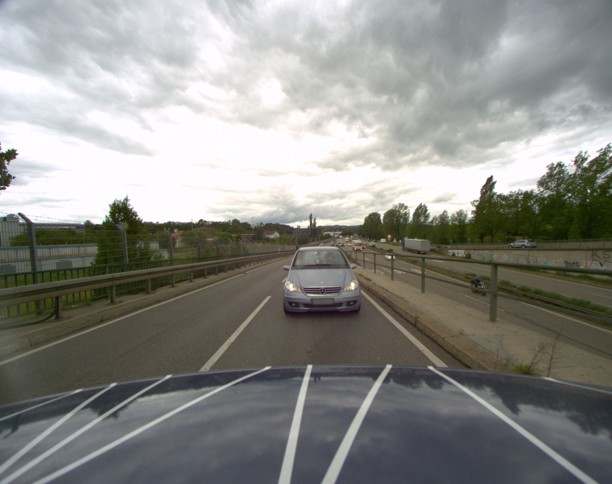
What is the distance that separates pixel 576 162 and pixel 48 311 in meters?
69.2

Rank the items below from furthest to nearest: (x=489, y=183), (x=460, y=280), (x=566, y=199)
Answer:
(x=489, y=183) > (x=566, y=199) > (x=460, y=280)

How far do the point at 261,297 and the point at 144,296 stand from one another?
12.0ft

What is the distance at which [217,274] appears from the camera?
1317 cm

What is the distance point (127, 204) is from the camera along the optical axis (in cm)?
1101

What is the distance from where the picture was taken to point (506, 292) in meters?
23.5

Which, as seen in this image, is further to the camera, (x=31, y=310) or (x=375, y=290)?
(x=375, y=290)

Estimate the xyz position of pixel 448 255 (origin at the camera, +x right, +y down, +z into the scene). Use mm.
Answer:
(36521, 3402, 59313)

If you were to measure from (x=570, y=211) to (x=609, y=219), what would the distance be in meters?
4.70

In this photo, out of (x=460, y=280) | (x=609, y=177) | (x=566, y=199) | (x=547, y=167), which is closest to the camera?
(x=460, y=280)

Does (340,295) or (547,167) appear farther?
(547,167)

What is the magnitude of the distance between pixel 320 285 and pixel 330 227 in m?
64.5

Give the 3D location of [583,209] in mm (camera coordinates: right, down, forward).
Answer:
(49060, -5770, 40728)

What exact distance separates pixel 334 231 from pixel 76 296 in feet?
214

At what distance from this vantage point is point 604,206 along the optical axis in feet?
133

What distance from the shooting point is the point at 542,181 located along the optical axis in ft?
149

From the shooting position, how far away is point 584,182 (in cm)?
3833

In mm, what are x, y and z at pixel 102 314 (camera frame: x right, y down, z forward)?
(-4940, 1776, 5757)

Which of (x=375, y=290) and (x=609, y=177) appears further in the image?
(x=609, y=177)

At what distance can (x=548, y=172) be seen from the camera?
150 feet

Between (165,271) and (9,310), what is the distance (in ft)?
19.0

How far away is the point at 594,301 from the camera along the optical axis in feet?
66.7

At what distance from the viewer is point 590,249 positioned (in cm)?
2833
